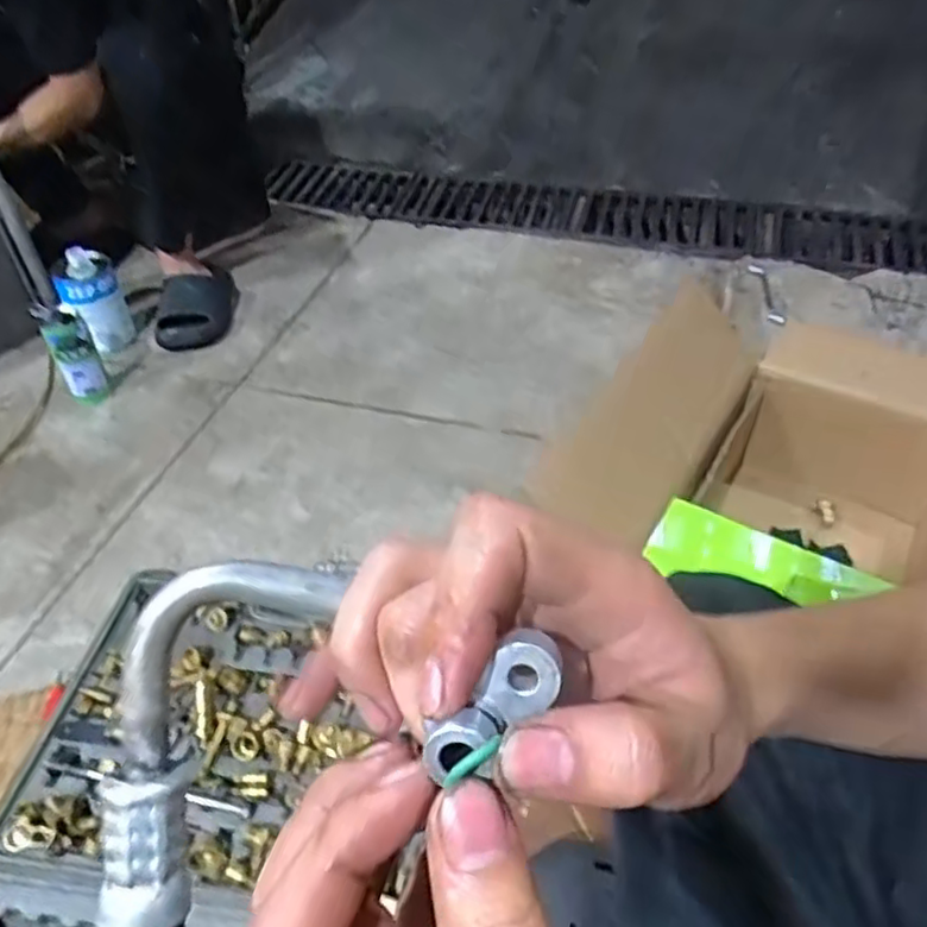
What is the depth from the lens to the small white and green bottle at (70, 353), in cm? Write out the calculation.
Opposite edges: (52, 308), (96, 401)
Real span across the line of sight ≈ 17.1 cm
Span in the image = √((96 - 52)² + (401 - 308)²) = 103 px
Focal length ≈ 750 px
Depth = focal length × real span / span in the image = 750 × 17.1 / 103 = 124.5 cm
